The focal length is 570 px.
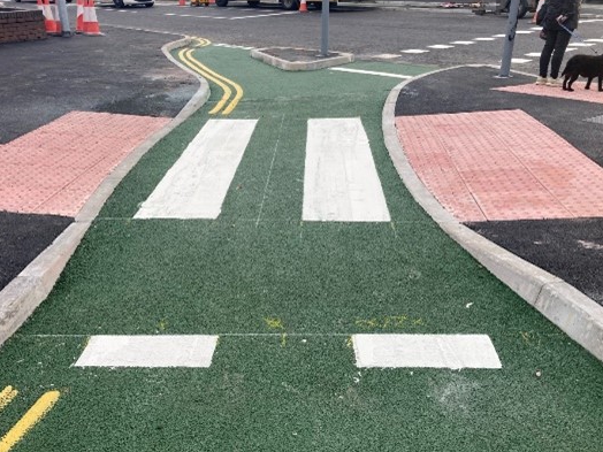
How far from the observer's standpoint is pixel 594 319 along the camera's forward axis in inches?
146

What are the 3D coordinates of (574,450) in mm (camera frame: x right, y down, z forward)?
(1397, 1148, 2924)

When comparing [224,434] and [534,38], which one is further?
[534,38]

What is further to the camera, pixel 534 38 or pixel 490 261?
pixel 534 38

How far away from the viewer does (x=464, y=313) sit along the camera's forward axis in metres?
4.11

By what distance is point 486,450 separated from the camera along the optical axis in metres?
2.92

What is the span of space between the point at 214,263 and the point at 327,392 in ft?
5.97

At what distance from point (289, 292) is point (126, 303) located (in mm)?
1239

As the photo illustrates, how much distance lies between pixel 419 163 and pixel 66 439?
17.2 feet

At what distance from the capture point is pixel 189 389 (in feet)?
10.9

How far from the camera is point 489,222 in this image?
5400 mm

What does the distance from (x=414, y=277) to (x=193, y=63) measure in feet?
37.1

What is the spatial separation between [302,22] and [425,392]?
75.4 feet

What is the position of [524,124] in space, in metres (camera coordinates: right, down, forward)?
(3.22, -1.47, 8.31)

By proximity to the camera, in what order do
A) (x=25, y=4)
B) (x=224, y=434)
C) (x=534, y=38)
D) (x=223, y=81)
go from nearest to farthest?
1. (x=224, y=434)
2. (x=223, y=81)
3. (x=534, y=38)
4. (x=25, y=4)

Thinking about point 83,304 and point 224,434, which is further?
point 83,304

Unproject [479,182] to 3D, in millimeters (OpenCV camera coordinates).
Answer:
(1977, -486, 6365)

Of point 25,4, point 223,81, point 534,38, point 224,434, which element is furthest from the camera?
point 25,4

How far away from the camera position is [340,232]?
534 centimetres

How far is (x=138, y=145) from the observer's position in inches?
305

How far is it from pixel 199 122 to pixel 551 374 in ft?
22.6

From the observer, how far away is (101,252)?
196 inches

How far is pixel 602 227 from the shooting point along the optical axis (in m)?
5.25
